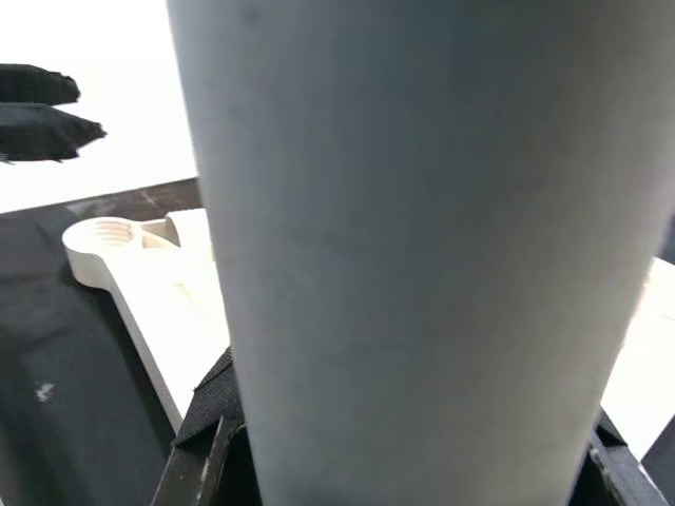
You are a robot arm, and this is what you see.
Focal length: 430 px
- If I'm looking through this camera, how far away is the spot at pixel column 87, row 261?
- 0.344 metres.
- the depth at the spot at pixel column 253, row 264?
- 0.055 metres.
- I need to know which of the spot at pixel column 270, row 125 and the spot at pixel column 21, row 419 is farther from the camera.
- The spot at pixel column 21, row 419.
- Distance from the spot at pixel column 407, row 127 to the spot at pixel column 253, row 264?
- 0.025 metres.
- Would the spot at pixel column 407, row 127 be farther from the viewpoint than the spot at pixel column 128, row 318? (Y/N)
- N.
